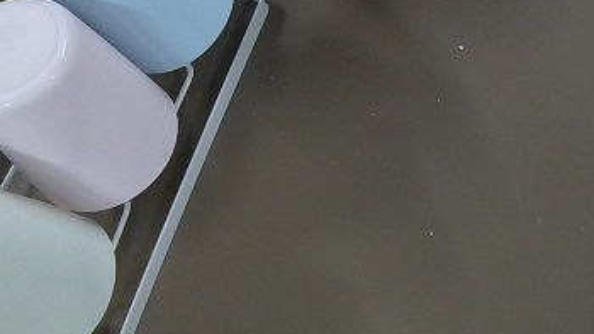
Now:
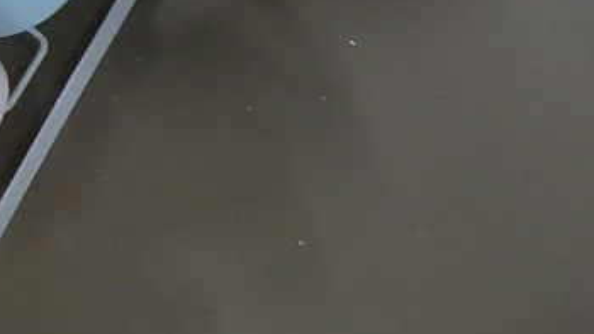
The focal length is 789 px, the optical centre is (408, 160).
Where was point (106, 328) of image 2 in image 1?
[265, 318]
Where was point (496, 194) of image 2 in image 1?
out of view
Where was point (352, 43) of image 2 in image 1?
[460, 47]
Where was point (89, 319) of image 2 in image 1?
[250, 311]
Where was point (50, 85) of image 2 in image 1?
[196, 107]
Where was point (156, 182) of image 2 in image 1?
[297, 187]
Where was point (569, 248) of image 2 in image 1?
out of view
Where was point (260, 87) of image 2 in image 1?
[380, 94]
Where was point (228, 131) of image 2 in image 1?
[355, 137]
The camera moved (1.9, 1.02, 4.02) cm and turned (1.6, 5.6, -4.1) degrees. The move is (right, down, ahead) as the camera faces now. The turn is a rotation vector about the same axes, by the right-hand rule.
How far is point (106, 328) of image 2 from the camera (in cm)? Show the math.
In image 1: (265, 318)
Lens distortion: small
With the camera's turn undone = (265, 318) rotated by (-1.6, -5.6, 4.1) degrees = (170, 331)
Shift in x = 170 - 106 = 64 px
Pixels from centre = 170 - 408 = -238 px
Depth = (focal length * move right - pixels from centre * move ahead) / shift = (789 * 1.9 - (-238) * 4.02) / 64 = (1499.1 - (-956.76)) / 64 = 2455.86 / 64 = 38.4 cm
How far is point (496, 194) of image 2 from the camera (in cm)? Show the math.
In image 1: out of view, so can't triangulate
Estimated depth: about 39.6 cm
